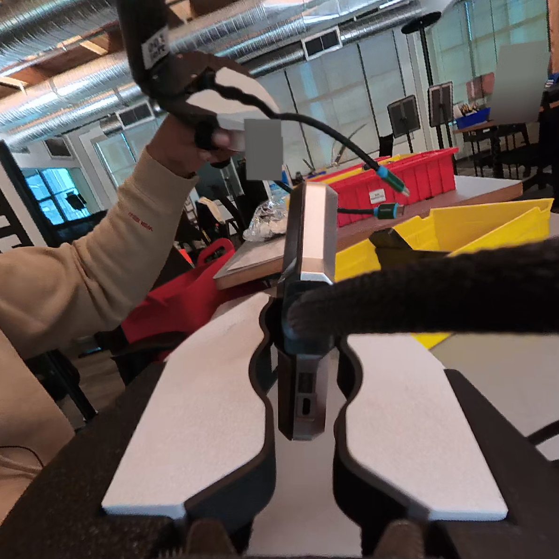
Between the silver-grey switch seen at (308, 224) and the point at (515, 283), the one that lies farther from the camera is the silver-grey switch seen at (308, 224).
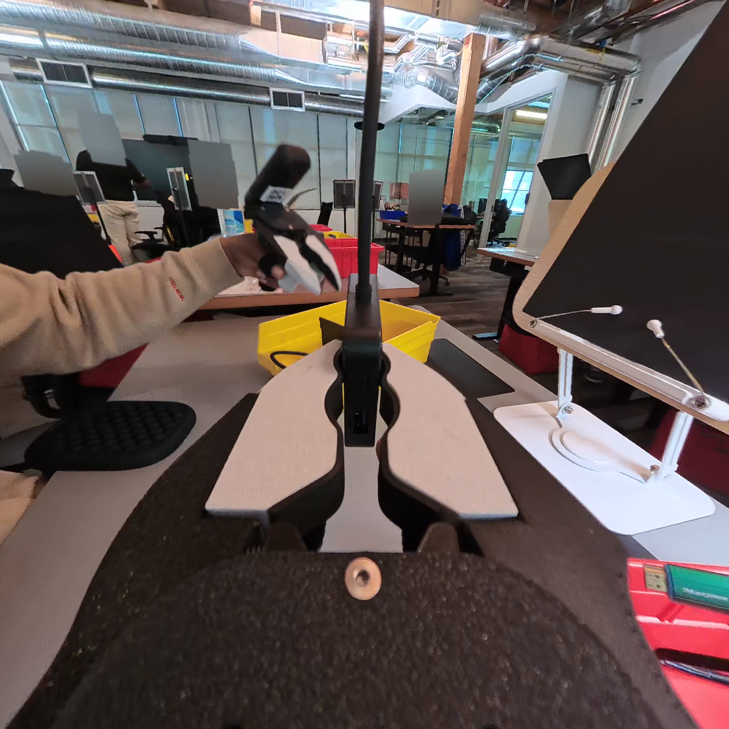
Between the tilted dark board seen at (651, 256) and the white stand seen at (600, 465), the one that lies farther from the camera is the white stand.
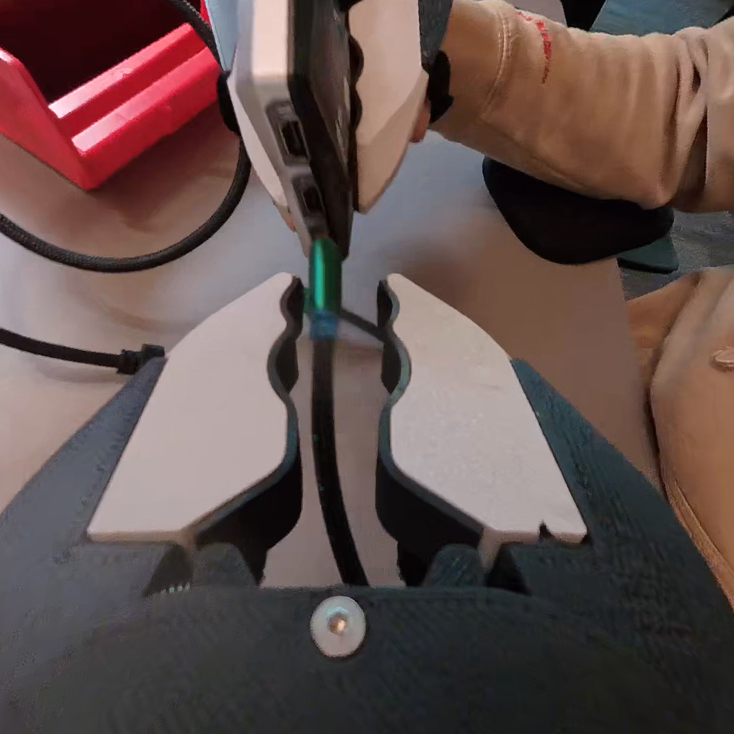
Between the point at (280, 97) and the point at (388, 283), the one that lies farther from the camera is the point at (388, 283).
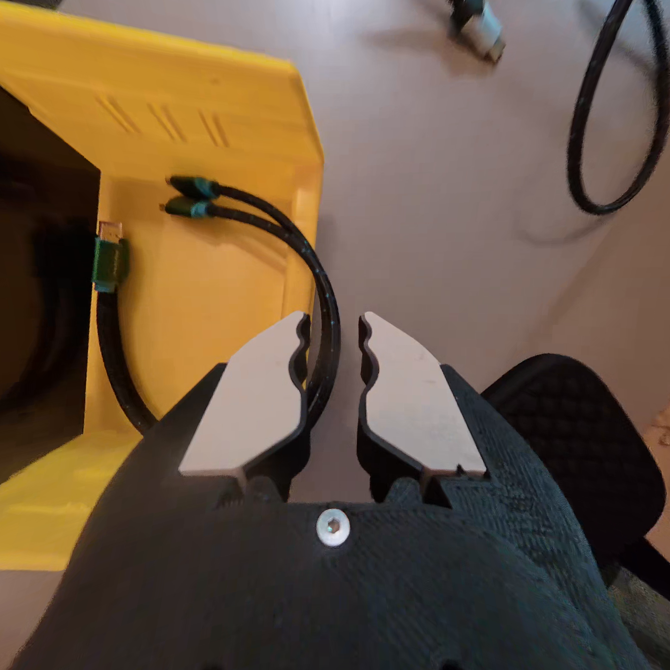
Between the loose silver plug seen at (482, 29) and the yellow bin seen at (203, 119), the one that lies farther from the camera is the loose silver plug.
